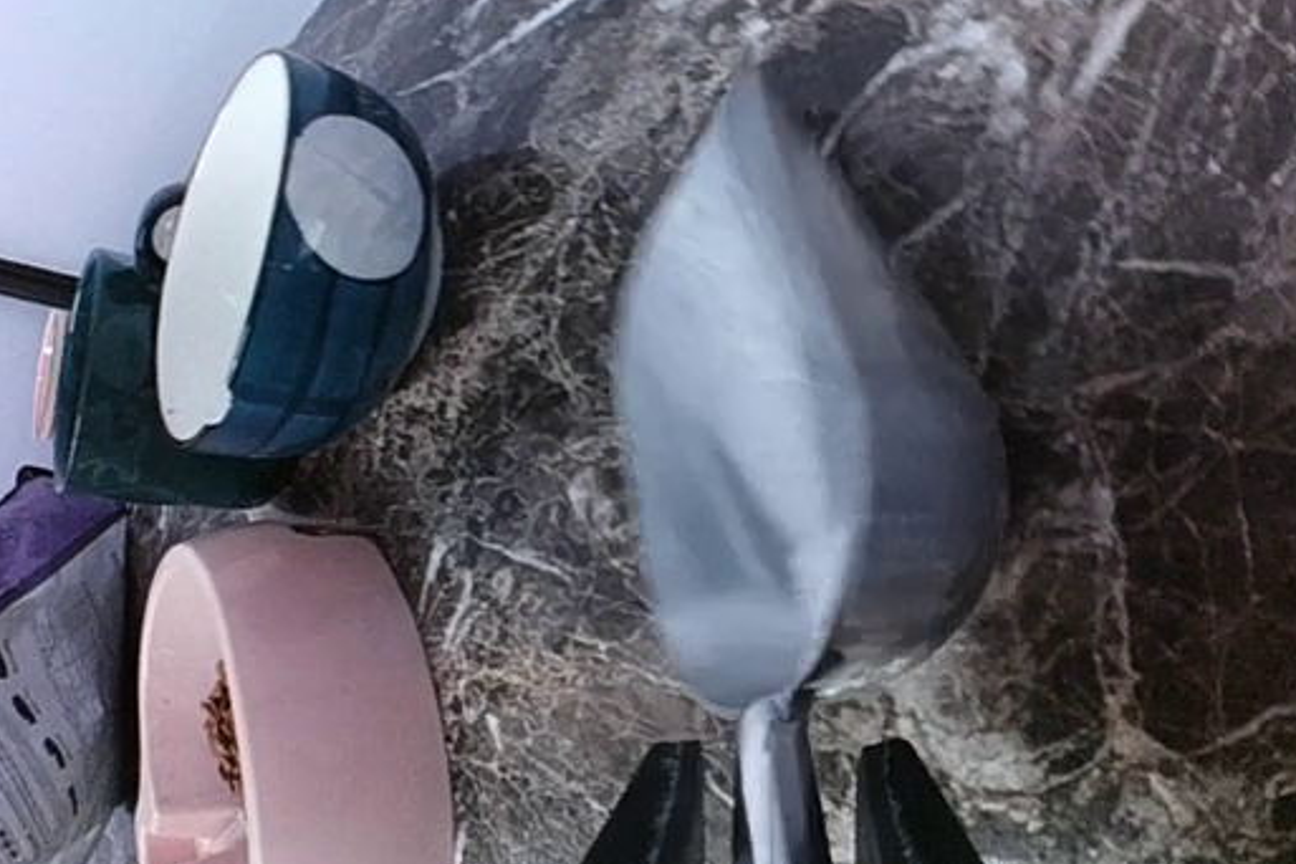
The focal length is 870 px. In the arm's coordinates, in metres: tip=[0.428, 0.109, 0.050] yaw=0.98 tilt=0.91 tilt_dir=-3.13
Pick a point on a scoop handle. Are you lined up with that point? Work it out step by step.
Scoop handle: pixel (776, 797)
Where the gripper would land, going straight down: (780, 777)
Offset right in the picture ≈ 0.006 m
Offset up in the picture ≈ 0.000 m
Picture right, in the arm's axes = (cos(yaw), sin(yaw)) = (cos(0.98), sin(0.98)) = (0.557, 0.830)
Picture up, in the arm's axes = (-sin(yaw), cos(yaw)) = (-0.830, 0.557)
Move = offset right × picture right + offset up × picture up = 0.006 × (0.557, 0.830) + 0.000 × (-0.830, 0.557) = (0.003, 0.005) m
New position = tip + move = (0.428, 0.109) + (0.003, 0.005) = (0.431, 0.114) m
Length of the move = √(0.003² + 0.005²) = 0.006 m
Lined up (within 0.02 m)? 0.006 < 0.02, so yes
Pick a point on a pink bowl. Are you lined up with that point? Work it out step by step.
Pink bowl: pixel (332, 842)
Where the gripper would land, going straight down: (780, 777)
Offset right in the picture ≈ -0.145 m
Offset up in the picture ≈ -0.050 m
Picture right, in the arm's axes = (cos(yaw), sin(yaw)) = (cos(0.98), sin(0.98)) = (0.557, 0.830)
Picture up, in the arm's axes = (-sin(yaw), cos(yaw)) = (-0.830, 0.557)
Move = offset right × picture right + offset up × picture up = -0.145 × (0.557, 0.830) + (-0.050) × (-0.830, 0.557) = (-0.039, -0.148) m
New position = tip + move = (0.428, 0.109) + (-0.039, -0.148) = (0.389, -0.039) m
Length of the move = √((-0.039)² + (-0.148)²) = 0.153 m
Lined up (within 0.02 m)? 0.153 ≥ 0.02, so no
